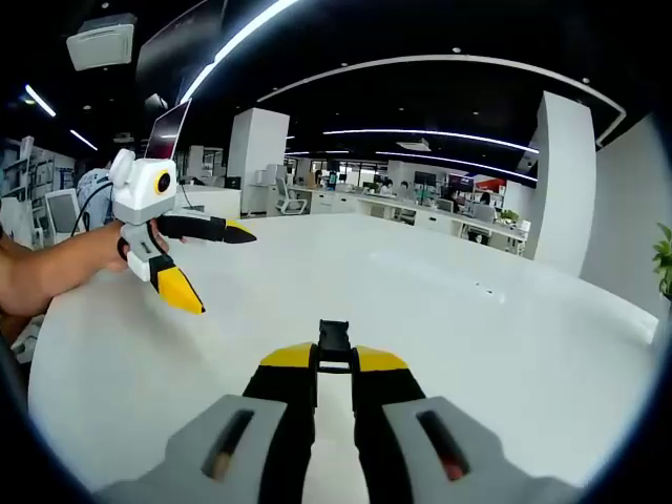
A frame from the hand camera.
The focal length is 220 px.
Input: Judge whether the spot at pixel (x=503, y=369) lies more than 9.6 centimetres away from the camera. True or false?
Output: true
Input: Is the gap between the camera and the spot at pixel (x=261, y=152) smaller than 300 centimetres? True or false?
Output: false
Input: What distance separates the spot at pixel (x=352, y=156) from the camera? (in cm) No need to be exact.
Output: about 470 centimetres
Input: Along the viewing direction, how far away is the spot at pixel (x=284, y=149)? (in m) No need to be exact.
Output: about 4.72 metres
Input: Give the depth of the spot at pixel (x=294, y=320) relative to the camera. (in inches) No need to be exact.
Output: about 9 inches
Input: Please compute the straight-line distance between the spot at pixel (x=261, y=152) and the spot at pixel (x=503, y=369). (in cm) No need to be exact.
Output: about 514 centimetres
